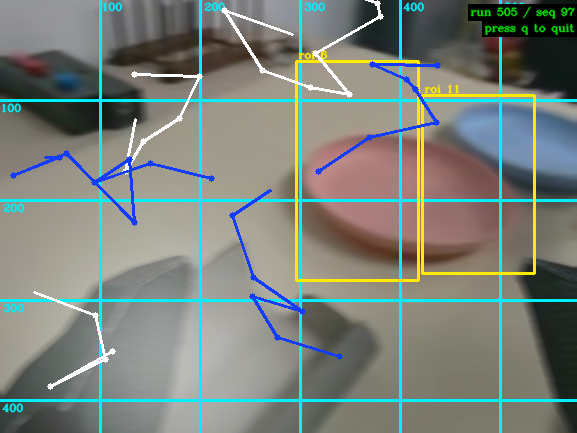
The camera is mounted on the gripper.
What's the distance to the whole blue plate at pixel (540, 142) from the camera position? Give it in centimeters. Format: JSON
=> {"estimate_cm": 56.8}
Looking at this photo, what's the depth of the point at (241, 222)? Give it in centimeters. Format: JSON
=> {"estimate_cm": 38.8}
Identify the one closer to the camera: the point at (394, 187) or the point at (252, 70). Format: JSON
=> {"estimate": "point at (394, 187)"}
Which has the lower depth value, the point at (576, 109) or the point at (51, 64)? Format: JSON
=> {"estimate": "point at (51, 64)"}
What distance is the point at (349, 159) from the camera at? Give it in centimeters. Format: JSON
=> {"estimate_cm": 47.8}
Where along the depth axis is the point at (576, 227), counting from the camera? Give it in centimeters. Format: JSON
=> {"estimate_cm": 41.5}
